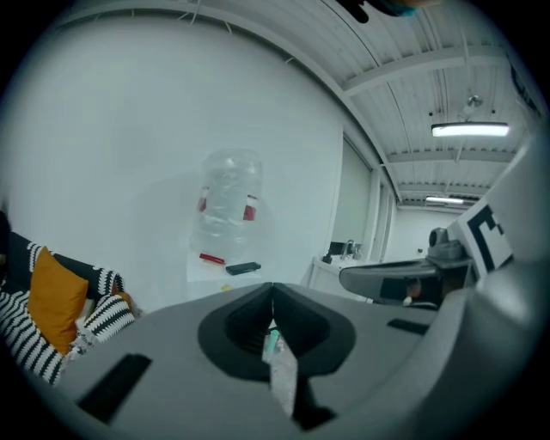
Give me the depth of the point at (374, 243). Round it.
112 in
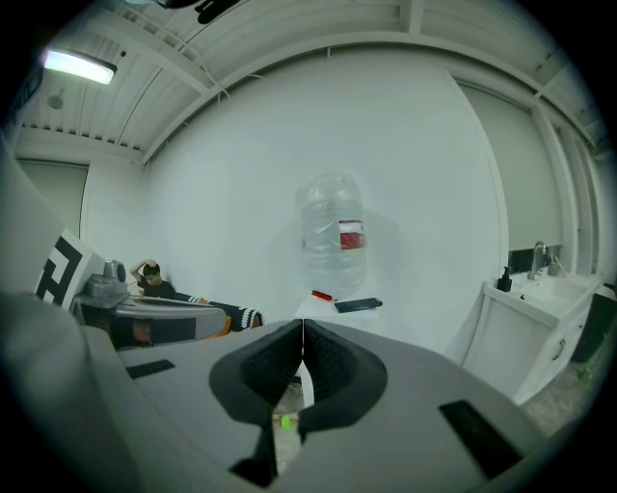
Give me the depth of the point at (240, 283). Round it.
39 in
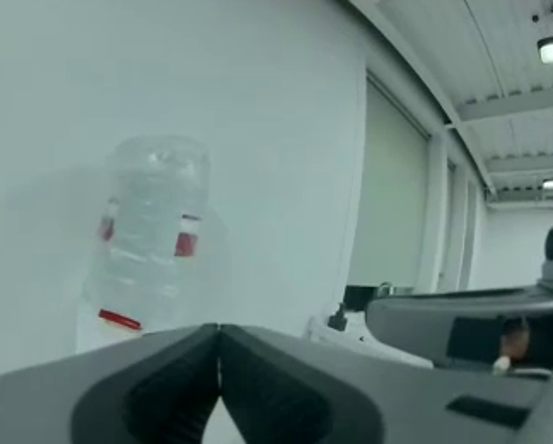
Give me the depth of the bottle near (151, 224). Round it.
20 in
